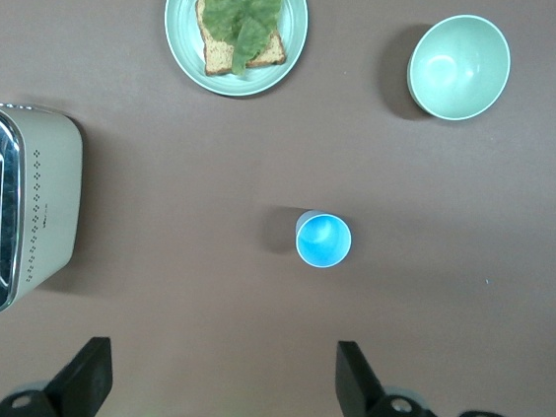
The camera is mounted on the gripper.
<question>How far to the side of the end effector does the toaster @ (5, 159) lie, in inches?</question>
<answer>Just about 10.2in left.</answer>
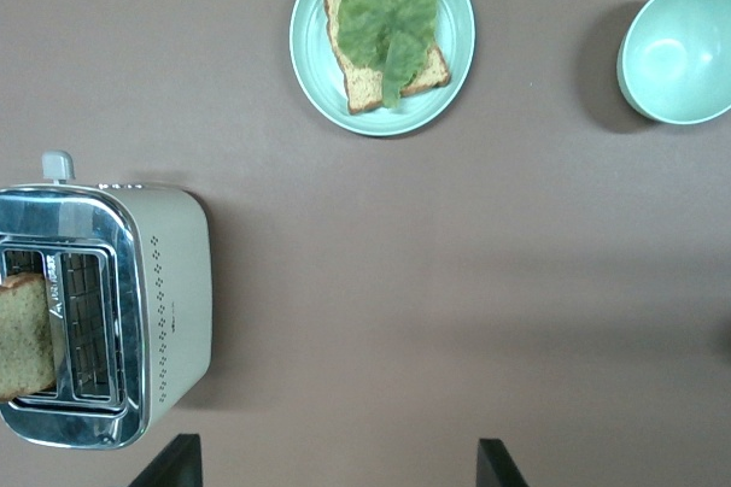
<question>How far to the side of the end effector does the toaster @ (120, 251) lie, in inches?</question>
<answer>Just about 8.2in left.</answer>
